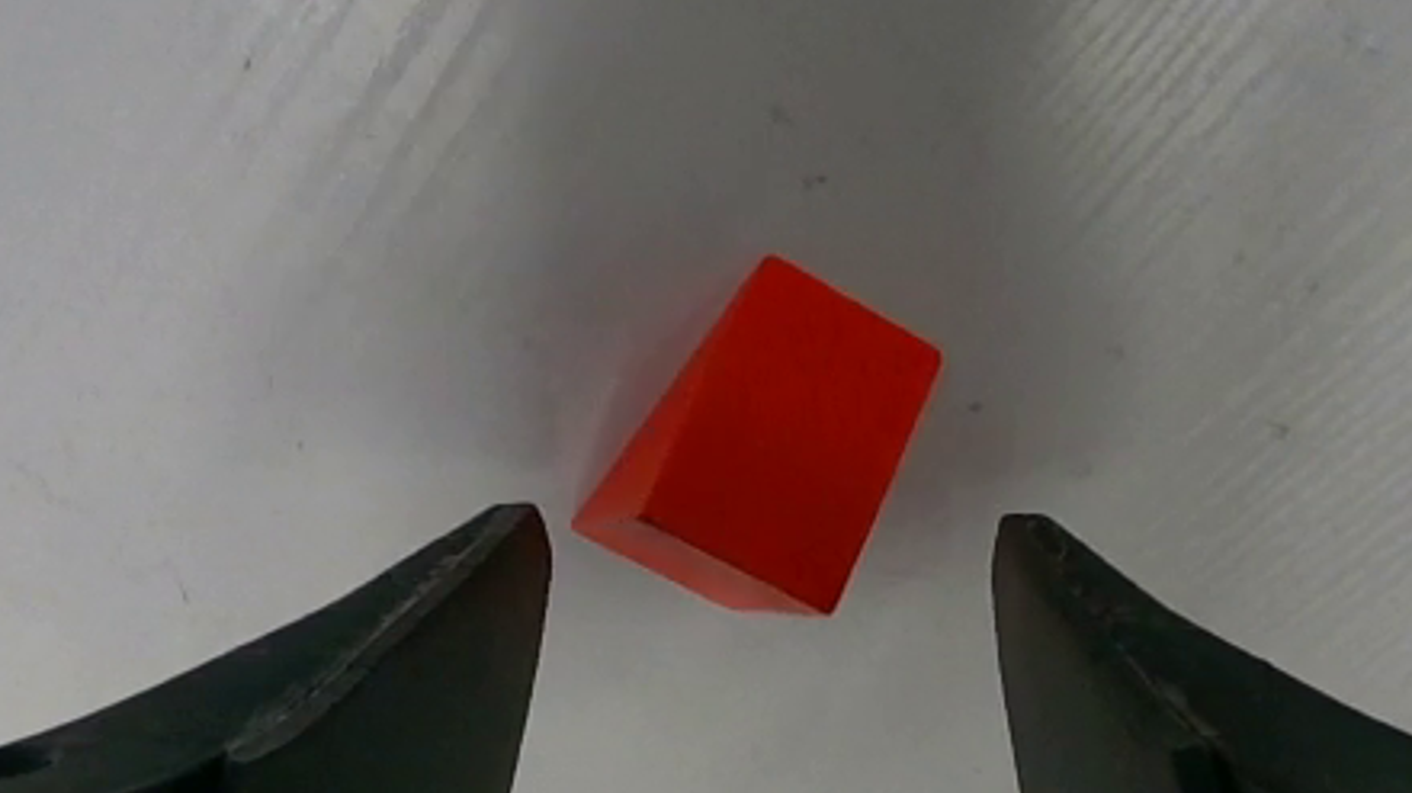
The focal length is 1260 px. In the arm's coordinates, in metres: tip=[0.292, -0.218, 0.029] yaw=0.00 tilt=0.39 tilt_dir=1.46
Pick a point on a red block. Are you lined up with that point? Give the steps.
Red block: pixel (781, 425)
Where the gripper would land: (770, 538)
Gap right in the picture ≈ 0.002 m
Gap up in the picture ≈ 0.020 m
Picture right, in the arm's axes = (cos(yaw), sin(yaw)) = (cos(0.00), sin(0.00)) = (1.000, 0.000)
Picture up, in the arm's axes = (-sin(yaw), cos(yaw)) = (0.000, 1.000)
Move = gap right · picture right + gap up · picture up = 0.002 · (1.000, 0.000) + 0.020 · (0.000, 1.000) = (0.002, 0.020) m
New position = tip + move = (0.292, -0.218) + (0.002, 0.020) = (0.294, -0.198) m
Length of the move = √(0.002² + 0.020²) = 0.02010 m
Lined up (within 0.02 m)? 0.02010 ≥ 0.02, so no
